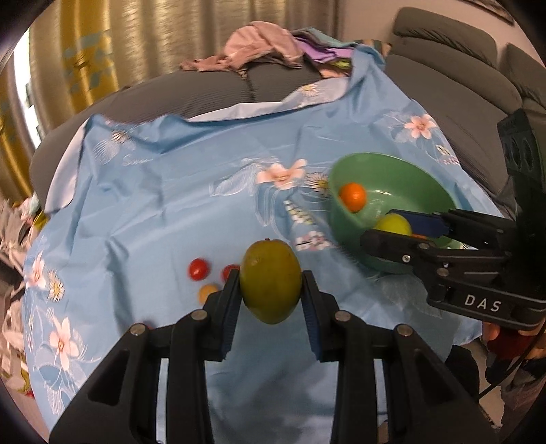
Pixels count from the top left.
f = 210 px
Splitting the picture with one vertical line so the orange-yellow fruit at column 353, row 196 and the yellow-green fruit at column 270, row 275 land on different sides, which side gets the orange-yellow fruit at column 353, row 196: left or right?
right
From the camera's angle, does the yellow-green fruit at column 270, row 275 head right if it's pushed at the orange-yellow fruit at column 353, row 196?
yes
If you slide a card upward over the picture from the bottom, which of the yellow-green fruit at column 270, row 275 or the orange-yellow fruit at column 353, row 196 disappears sooner?
the yellow-green fruit
